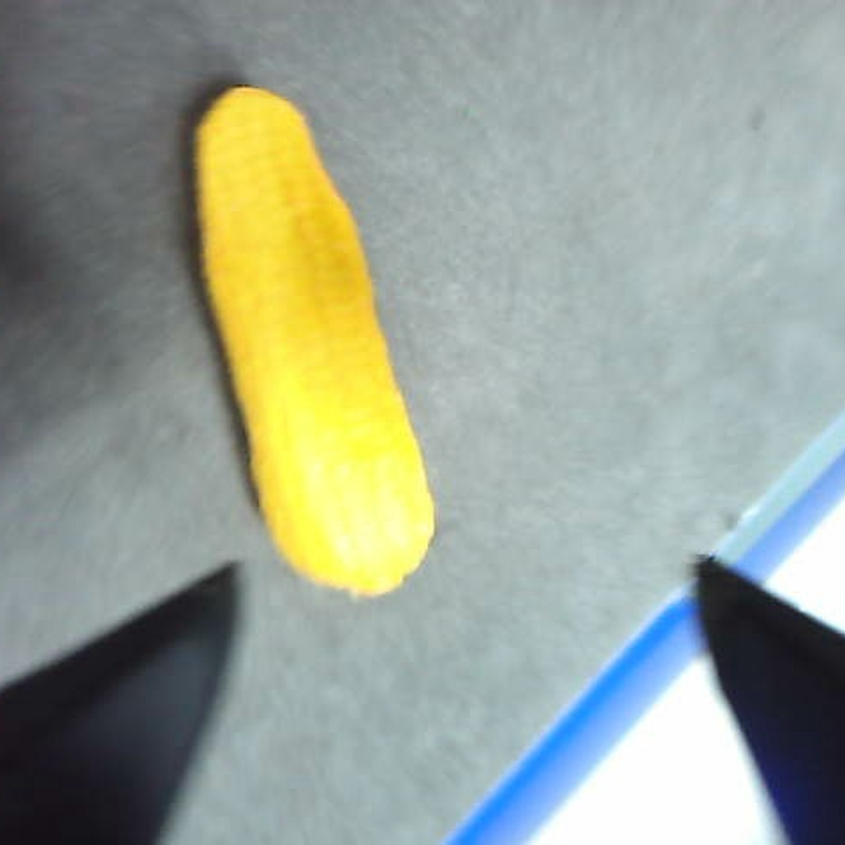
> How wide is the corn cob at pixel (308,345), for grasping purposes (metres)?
0.041
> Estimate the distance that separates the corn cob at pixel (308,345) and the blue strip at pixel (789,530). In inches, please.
9.0
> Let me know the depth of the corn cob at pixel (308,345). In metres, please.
0.202
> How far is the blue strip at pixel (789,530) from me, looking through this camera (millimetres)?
336
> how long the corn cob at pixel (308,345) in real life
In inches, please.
5.4
